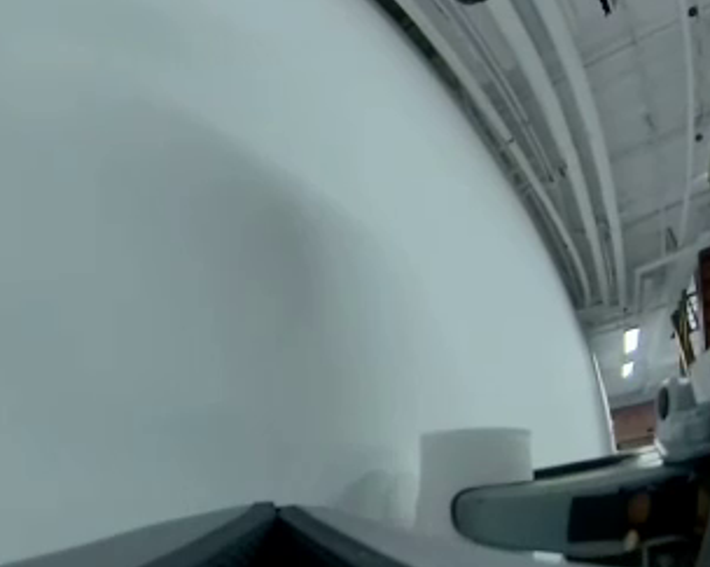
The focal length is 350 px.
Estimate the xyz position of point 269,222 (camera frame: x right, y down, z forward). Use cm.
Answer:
(-5.0, -3.7, 20.8)

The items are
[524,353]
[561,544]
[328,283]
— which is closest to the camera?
[561,544]

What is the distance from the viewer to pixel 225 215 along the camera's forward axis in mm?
181

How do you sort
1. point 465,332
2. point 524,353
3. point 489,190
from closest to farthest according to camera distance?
1. point 465,332
2. point 524,353
3. point 489,190

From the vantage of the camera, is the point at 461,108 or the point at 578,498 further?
the point at 461,108

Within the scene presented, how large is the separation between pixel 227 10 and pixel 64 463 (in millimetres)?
373

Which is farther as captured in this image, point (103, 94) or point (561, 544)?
point (103, 94)

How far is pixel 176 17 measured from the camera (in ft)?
0.701

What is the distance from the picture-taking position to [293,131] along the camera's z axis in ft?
0.889

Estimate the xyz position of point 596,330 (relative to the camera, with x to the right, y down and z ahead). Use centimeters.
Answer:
(303.0, 49.8, 410.2)

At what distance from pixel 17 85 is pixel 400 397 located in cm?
29.7

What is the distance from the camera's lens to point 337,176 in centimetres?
29.9

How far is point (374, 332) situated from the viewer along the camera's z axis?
0.842ft

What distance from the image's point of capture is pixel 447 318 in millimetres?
384

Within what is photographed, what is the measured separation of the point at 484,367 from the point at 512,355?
17.5 centimetres

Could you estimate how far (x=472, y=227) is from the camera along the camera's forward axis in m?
0.651

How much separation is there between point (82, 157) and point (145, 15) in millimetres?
147

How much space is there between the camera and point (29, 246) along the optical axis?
95 millimetres

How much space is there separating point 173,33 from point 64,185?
16.4cm

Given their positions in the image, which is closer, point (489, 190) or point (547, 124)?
point (489, 190)

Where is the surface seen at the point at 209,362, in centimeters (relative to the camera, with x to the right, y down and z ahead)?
(-6.3, 3.4, 14.1)

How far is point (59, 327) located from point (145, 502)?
0.072 m

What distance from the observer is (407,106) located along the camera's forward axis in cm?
64.2
